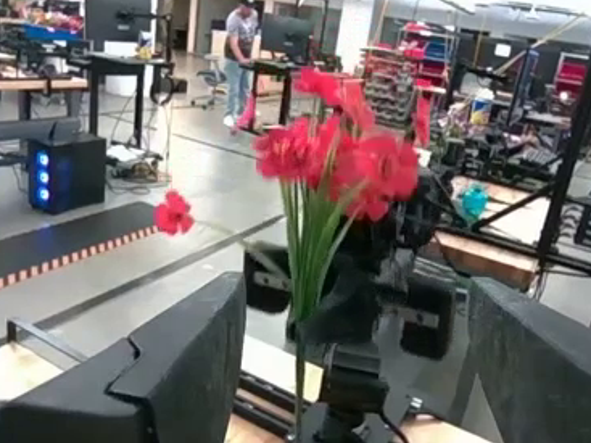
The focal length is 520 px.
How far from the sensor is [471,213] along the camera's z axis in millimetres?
1835

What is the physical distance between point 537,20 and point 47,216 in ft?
14.965

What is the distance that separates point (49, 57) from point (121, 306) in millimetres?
2055

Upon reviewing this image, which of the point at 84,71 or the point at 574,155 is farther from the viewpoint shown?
the point at 84,71

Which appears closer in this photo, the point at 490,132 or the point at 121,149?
the point at 490,132

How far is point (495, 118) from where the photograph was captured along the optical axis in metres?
2.932

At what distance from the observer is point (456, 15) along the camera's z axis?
497.1 centimetres

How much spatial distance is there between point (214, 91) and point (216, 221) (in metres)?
2.684

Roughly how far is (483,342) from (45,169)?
373.2 centimetres

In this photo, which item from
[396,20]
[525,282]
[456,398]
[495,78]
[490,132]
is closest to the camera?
[525,282]

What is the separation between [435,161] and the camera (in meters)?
1.764

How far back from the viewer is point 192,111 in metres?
6.300

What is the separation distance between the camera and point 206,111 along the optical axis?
6.182 meters

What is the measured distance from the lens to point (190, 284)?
2856mm

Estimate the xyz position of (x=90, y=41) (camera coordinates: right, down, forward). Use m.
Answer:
(-1.434, -1.269, 3.691)

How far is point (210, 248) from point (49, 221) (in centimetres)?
105.1

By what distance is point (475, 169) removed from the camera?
7.150 feet

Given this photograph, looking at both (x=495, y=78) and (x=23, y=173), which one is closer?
(x=495, y=78)

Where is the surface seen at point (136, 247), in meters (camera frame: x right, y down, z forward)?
(-0.959, 0.154, 3.197)

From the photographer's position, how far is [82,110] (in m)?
4.011

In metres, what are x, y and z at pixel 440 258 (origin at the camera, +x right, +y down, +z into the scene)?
(0.463, 0.117, 1.650)

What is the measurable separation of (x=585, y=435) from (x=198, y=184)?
4446 mm

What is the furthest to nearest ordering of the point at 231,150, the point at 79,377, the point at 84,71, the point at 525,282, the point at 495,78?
the point at 231,150 → the point at 84,71 → the point at 495,78 → the point at 525,282 → the point at 79,377
